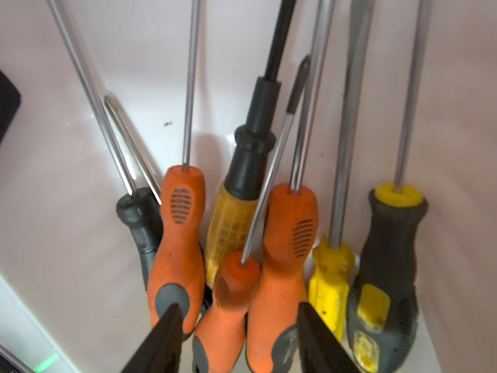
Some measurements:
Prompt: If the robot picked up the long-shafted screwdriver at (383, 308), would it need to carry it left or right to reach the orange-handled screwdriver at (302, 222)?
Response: left

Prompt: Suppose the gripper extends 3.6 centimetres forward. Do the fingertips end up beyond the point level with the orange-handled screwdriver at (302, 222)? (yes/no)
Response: yes

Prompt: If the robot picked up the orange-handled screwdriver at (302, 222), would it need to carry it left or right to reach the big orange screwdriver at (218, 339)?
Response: left

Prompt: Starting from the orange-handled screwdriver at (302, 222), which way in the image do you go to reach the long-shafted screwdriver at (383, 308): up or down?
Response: down

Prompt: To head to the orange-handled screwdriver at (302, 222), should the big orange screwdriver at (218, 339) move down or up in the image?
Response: up

